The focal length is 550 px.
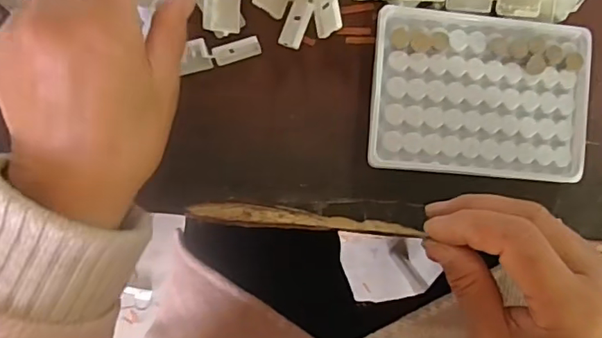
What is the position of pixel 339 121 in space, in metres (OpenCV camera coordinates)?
(0.025, -0.030, 0.343)

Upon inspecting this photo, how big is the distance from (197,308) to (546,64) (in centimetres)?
33.1

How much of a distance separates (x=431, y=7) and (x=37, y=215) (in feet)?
0.790

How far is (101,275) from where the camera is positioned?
0.260 m

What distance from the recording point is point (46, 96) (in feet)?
0.785

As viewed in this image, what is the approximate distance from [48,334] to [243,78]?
172 mm

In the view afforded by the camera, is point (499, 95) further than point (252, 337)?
No

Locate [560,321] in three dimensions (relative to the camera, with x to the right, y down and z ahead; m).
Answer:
(0.107, 0.063, 0.213)

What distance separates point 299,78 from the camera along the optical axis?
0.342 m

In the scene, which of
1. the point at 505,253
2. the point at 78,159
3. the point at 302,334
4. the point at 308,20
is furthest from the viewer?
the point at 302,334

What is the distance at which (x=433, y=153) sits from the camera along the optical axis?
1.040 ft

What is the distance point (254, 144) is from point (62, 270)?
0.428ft

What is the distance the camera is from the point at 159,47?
0.282 meters

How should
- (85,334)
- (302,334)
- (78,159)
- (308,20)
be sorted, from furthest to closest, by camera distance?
(302,334) > (308,20) > (85,334) > (78,159)

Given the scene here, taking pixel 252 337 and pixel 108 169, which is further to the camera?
pixel 252 337

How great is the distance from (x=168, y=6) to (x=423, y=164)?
0.165 meters

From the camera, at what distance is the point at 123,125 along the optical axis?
0.812ft

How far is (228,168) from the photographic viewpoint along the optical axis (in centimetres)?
33.5

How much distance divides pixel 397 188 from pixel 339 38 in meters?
0.101

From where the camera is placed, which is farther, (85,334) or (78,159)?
(85,334)

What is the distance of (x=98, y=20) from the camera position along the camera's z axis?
0.233 meters

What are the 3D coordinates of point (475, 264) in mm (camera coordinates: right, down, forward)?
(81, 44, 244)

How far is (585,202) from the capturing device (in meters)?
0.335
